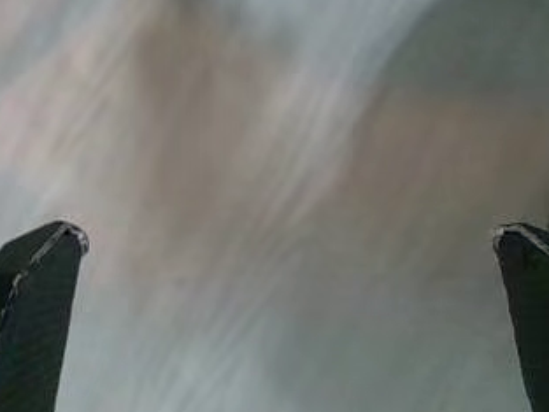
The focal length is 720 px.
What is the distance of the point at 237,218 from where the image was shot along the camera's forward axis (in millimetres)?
545

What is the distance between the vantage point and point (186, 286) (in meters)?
0.56

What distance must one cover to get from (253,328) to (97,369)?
0.437 ft

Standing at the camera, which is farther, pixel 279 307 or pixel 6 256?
pixel 279 307

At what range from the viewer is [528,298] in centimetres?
10.3

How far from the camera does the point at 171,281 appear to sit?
55.9cm

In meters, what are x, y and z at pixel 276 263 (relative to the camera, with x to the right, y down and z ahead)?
(0.001, 0.043, 0.544)

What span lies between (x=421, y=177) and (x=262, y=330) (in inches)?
6.54

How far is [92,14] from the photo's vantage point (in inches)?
21.28

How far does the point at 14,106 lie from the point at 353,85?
26.5cm

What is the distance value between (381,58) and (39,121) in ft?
0.88

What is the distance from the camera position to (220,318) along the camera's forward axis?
1.829 ft

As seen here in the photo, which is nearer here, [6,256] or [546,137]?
[6,256]

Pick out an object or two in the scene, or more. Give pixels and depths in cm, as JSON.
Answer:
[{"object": "wood floor", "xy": [207, 177], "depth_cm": 54.4}]

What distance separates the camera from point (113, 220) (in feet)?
1.83

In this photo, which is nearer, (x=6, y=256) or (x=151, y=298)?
(x=6, y=256)

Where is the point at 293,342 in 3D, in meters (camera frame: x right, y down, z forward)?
(0.014, 0.103, 0.552)

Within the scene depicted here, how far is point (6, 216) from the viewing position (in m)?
0.57
